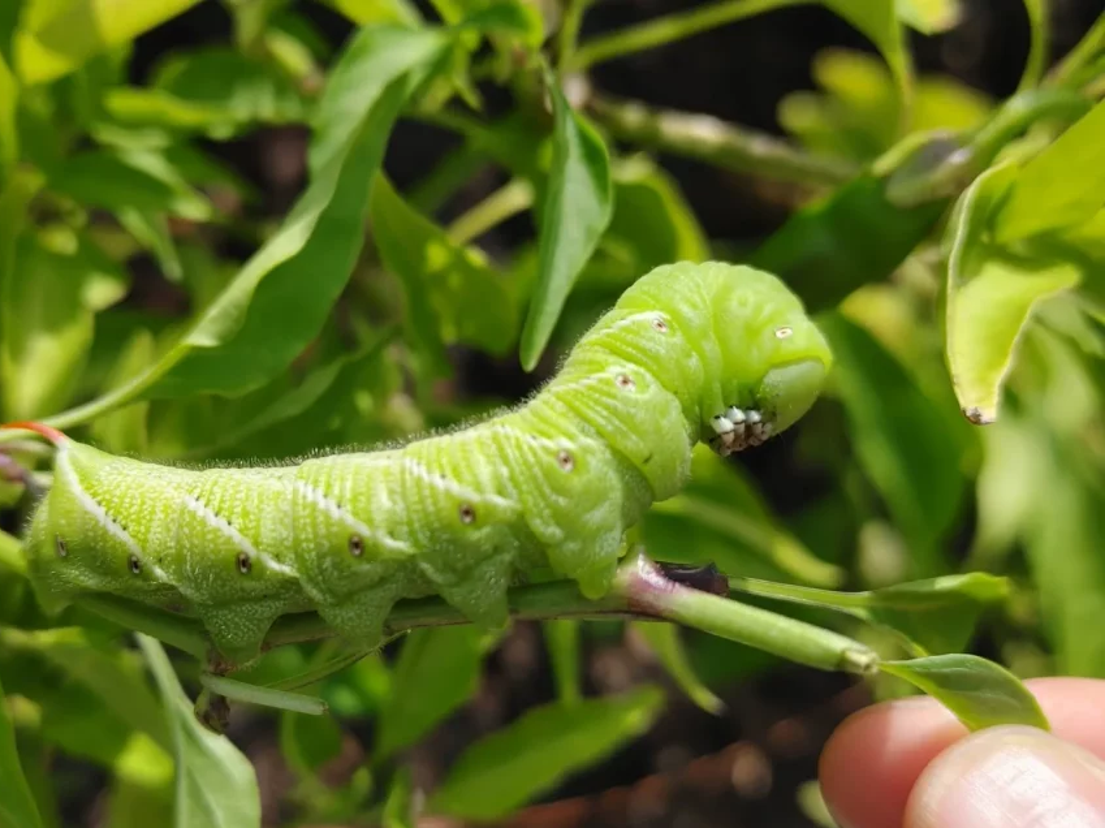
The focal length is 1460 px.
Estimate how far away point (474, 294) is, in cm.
15.6
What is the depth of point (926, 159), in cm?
15.0
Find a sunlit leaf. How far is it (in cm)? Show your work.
Pixel: (566, 221)
Endpoints: (530, 369), (586, 123)
Apparent size = sqrt((586 - 530)^2 + (369 - 123)^2) = 252 px
Real size: about 2.3 cm
Distance from the camera = focal length * real size / apparent size = 1460 * 2.3 / 252 = 13.3 cm
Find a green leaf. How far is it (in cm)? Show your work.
Pixel: (310, 227)
Endpoints: (208, 392), (417, 33)
Apparent size = sqrt((417 - 208)^2 + (392 - 33)^2) = 415 px
Real size: about 3.9 cm
Distance from the camera = focal length * real size / apparent size = 1460 * 3.9 / 415 = 13.7 cm
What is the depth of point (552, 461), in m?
0.126
